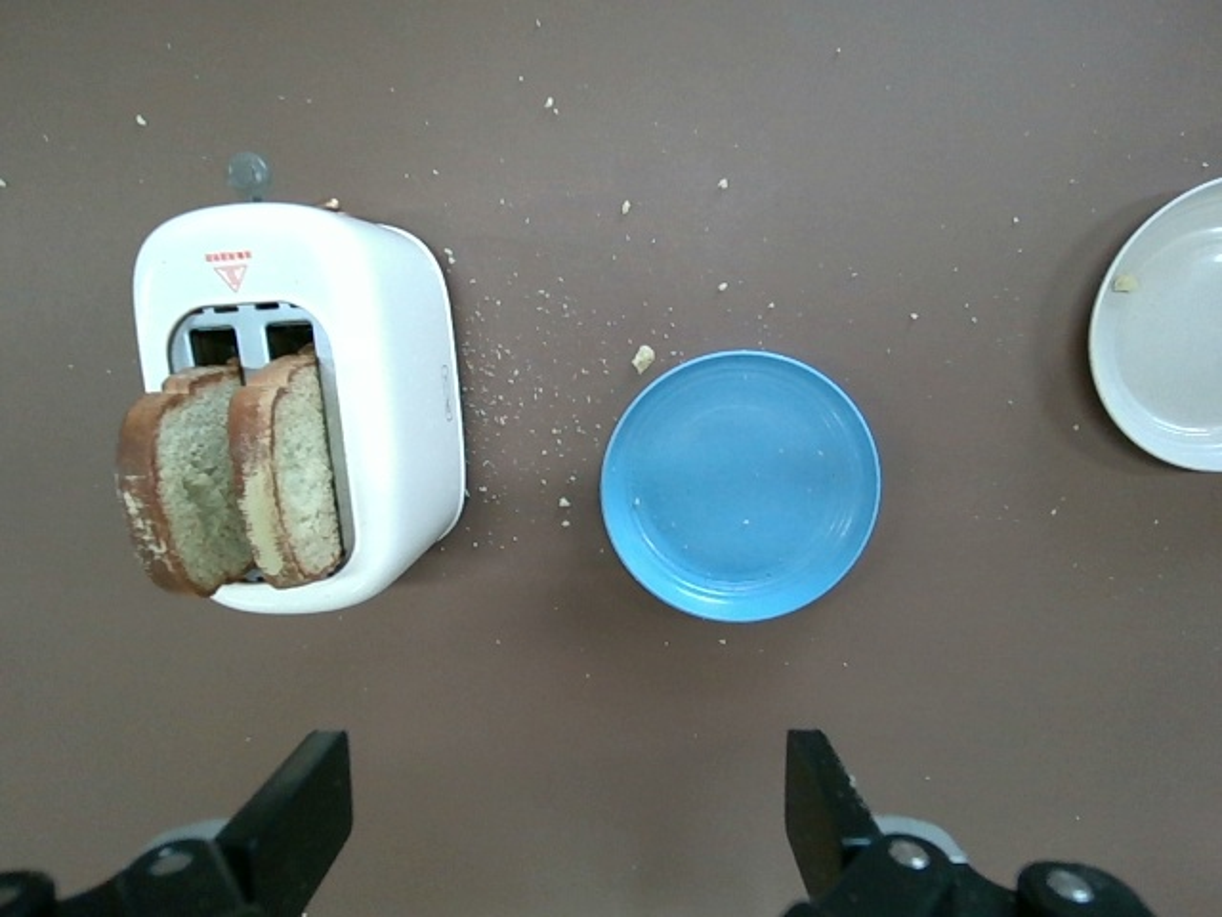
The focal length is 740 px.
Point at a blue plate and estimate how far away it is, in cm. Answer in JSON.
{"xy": [739, 467], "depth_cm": 53.9}
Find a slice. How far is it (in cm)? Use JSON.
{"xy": [172, 467], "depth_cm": 33.9}
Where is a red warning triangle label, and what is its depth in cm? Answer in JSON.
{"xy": [231, 272], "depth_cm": 37.2}
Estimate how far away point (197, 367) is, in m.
0.376
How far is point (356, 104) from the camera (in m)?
0.504
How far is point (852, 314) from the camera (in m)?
0.520
